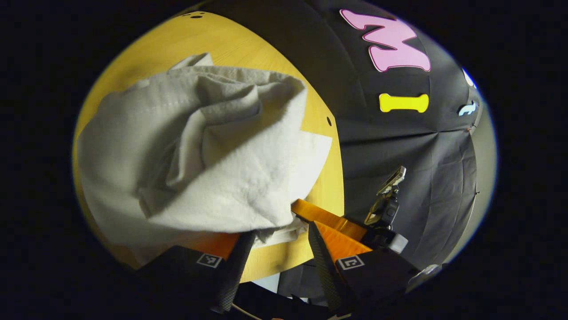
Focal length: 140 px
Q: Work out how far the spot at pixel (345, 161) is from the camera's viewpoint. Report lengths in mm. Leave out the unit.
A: 970
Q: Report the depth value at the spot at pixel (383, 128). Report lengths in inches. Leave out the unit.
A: 29.0
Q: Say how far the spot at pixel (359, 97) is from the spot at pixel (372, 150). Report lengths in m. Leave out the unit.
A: 0.487
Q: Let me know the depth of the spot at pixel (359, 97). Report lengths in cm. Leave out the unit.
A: 55.8
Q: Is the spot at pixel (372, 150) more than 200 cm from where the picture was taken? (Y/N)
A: N
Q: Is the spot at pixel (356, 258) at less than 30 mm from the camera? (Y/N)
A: N
